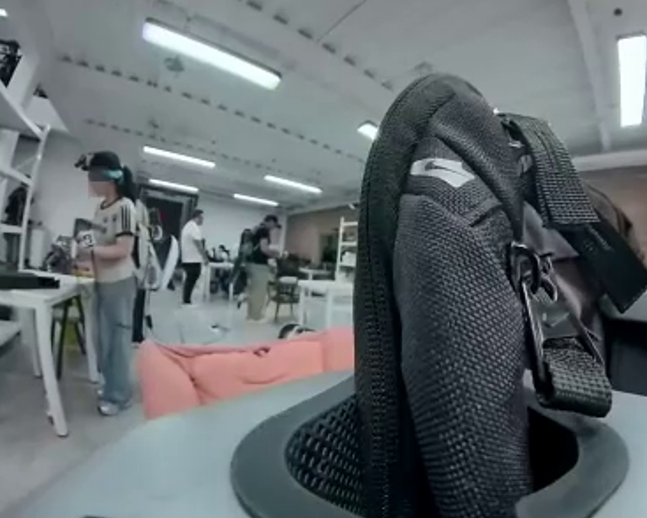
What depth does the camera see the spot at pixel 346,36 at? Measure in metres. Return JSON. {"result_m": 1.88}
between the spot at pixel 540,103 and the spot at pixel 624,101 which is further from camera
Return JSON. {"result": "spot at pixel 540,103"}
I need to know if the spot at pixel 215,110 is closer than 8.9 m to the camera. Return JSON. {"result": true}
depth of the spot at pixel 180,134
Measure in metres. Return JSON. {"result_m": 4.63}
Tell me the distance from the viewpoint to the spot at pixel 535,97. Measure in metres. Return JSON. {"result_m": 1.84}
